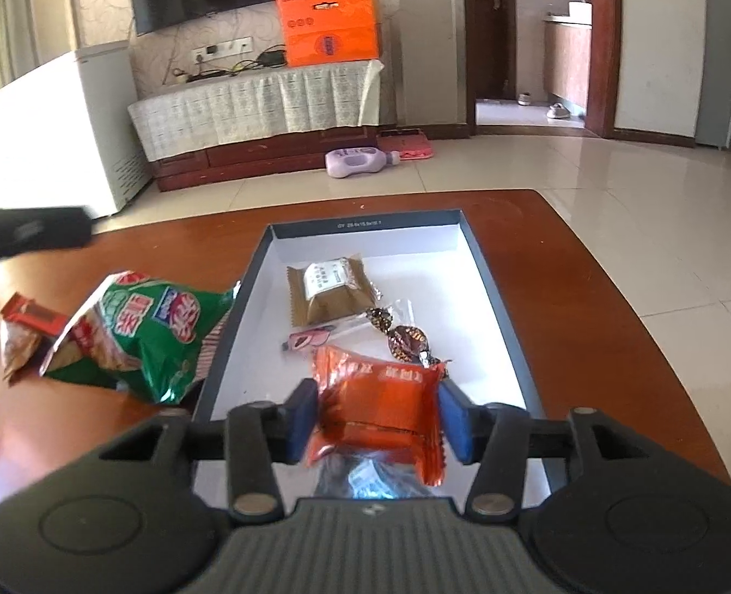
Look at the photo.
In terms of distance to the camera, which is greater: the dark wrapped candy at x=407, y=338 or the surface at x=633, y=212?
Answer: the surface at x=633, y=212
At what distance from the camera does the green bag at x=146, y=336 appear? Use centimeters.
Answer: about 20.8 cm
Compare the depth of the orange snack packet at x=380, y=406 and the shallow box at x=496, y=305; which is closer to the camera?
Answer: the orange snack packet
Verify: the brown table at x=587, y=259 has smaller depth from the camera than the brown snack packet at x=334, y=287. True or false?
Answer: false
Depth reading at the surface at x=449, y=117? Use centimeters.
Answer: about 203.8 cm
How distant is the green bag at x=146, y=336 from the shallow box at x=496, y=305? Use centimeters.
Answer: about 20.9 cm
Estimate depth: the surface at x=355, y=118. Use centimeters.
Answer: about 167.1 cm
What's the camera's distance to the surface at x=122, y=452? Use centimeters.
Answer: about 6.8 cm
